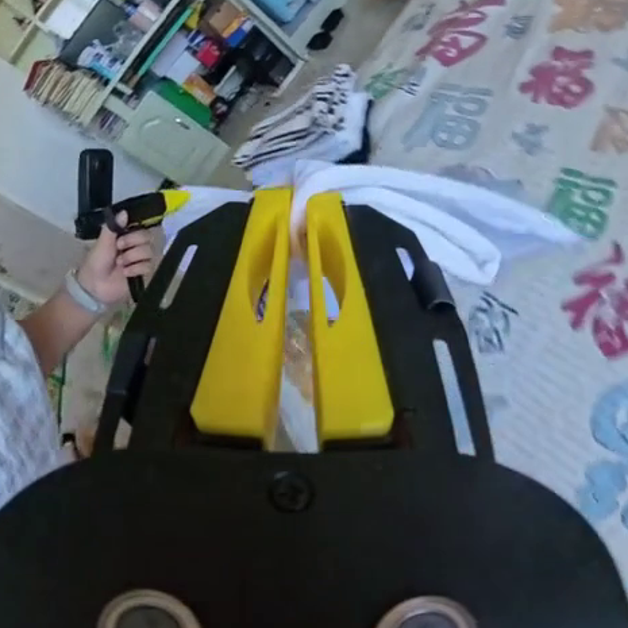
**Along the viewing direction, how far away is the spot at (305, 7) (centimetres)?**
About 171.7 centimetres from the camera.

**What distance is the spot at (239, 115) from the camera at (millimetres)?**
Depth: 2116 millimetres.

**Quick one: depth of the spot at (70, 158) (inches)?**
79.1 inches.

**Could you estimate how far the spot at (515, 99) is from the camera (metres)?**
About 0.433 metres.

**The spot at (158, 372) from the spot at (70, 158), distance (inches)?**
I'd say 104.6 inches.

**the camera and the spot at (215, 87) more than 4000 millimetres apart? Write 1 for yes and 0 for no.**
0

